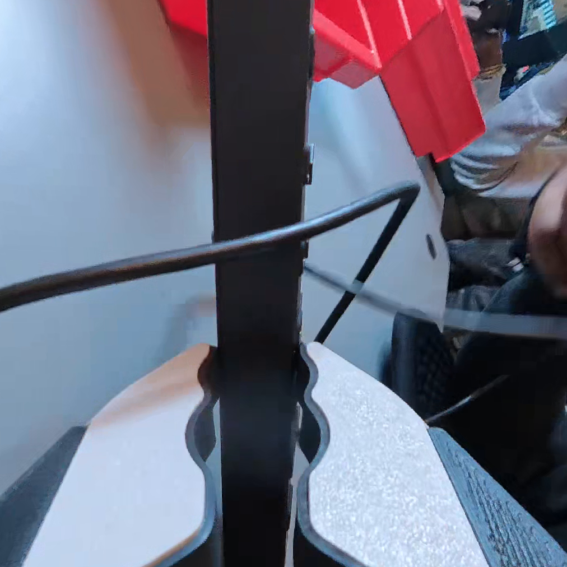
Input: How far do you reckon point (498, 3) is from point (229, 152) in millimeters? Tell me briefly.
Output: Estimated: 1686mm.
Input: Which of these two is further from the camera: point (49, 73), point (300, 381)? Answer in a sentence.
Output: I'd go with point (49, 73).
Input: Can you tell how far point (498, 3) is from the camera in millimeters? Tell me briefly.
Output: Around 1516mm.
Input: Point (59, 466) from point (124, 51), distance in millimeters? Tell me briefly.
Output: Estimated: 212mm.
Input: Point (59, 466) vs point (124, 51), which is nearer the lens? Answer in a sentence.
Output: I'd say point (59, 466).
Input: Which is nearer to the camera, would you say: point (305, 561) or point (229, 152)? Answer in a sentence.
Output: I'd say point (305, 561).
